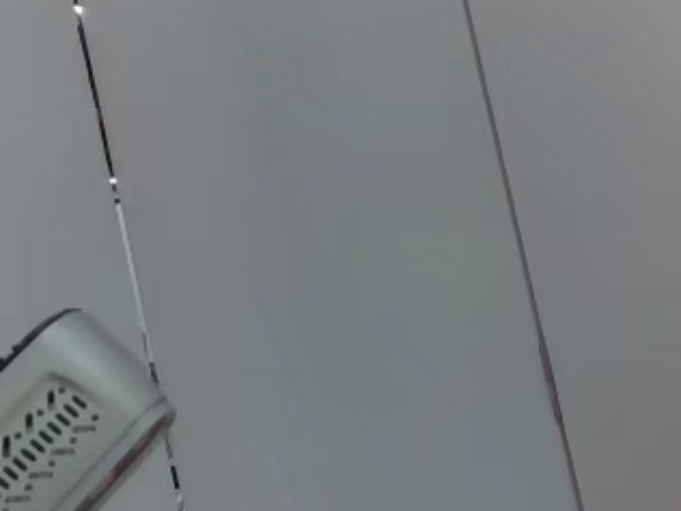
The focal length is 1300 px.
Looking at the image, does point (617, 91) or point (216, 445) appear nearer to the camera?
point (617, 91)

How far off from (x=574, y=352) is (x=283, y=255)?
0.847ft

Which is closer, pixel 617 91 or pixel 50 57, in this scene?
pixel 617 91

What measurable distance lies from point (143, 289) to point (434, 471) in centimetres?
33.0

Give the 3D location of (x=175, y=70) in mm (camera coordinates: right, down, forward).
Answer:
(-123, -139, 988)

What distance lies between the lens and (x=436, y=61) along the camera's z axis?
31.10 inches

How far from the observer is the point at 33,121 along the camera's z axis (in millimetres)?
1025

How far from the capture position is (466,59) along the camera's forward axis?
0.771m

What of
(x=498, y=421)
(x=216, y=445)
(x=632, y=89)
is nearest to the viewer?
(x=632, y=89)

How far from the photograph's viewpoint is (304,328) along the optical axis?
0.909 m

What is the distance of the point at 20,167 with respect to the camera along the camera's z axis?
1.010 meters

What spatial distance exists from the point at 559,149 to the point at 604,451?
17.1 centimetres

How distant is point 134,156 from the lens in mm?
1038

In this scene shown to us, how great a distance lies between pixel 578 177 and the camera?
71.6cm

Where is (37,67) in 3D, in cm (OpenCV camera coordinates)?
(-23.6, -14.6, 103.5)

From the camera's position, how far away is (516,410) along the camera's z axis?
0.771 metres

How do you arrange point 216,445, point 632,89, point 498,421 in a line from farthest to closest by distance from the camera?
point 216,445, point 498,421, point 632,89

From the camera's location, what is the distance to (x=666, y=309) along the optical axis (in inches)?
26.85

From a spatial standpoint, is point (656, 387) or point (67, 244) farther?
point (67, 244)

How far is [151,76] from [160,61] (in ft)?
0.052

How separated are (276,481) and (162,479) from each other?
0.417ft

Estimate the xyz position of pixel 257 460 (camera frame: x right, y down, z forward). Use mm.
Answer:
(-61, 152, 966)

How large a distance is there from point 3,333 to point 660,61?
0.540 m
